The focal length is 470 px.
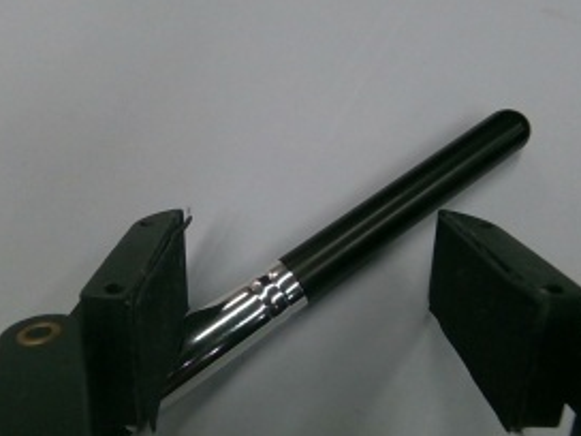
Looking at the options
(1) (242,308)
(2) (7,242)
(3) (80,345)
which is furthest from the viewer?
(2) (7,242)

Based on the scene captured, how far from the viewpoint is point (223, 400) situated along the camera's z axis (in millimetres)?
103

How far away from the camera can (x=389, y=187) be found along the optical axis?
117 millimetres

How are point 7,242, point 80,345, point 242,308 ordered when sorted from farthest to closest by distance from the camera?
point 7,242
point 242,308
point 80,345

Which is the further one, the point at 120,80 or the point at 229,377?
the point at 120,80

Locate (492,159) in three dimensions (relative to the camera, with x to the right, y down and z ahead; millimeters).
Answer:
(51, -15, 121)

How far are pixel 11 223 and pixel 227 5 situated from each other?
0.295 ft

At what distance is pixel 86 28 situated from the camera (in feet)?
0.451

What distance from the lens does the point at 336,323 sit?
0.363ft

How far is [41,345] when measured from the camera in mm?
60

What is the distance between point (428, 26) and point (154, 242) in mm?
111

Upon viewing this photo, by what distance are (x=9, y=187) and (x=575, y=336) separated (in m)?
0.128

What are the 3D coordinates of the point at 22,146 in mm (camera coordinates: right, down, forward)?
(-74, -20, 123)

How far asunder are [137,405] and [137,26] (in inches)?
4.52

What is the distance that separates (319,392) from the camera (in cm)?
10.5

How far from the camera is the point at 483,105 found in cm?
13.4

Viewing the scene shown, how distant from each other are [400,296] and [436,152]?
3.8cm

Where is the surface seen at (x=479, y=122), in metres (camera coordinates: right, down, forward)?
(0.050, -0.025, 0.127)

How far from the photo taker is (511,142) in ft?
0.402

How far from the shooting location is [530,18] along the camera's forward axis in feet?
0.477

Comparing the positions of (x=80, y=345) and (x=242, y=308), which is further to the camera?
(x=242, y=308)

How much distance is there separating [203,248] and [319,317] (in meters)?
0.033

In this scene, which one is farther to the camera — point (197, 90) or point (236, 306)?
point (197, 90)
